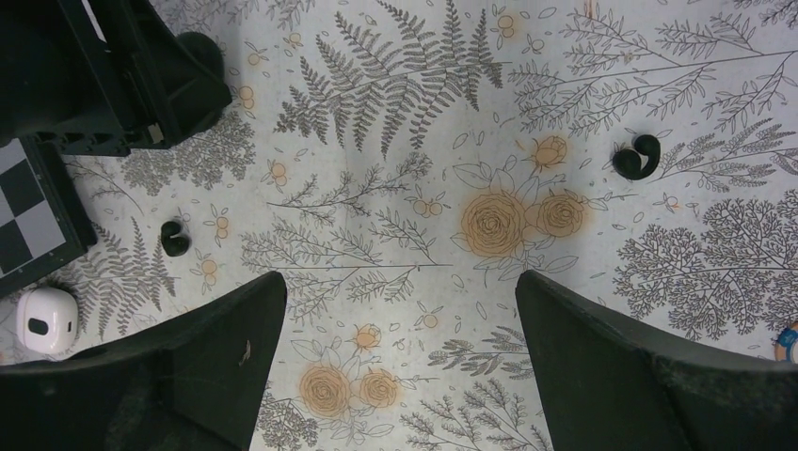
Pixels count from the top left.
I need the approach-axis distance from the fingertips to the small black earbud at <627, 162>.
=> Something like 0.099 metres.
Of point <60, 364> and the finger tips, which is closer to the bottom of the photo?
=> Point <60, 364> is nearer the bottom of the photo than the finger tips.
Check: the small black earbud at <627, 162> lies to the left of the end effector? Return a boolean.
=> false
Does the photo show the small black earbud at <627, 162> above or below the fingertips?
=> In the photo, the small black earbud at <627, 162> is above the fingertips.
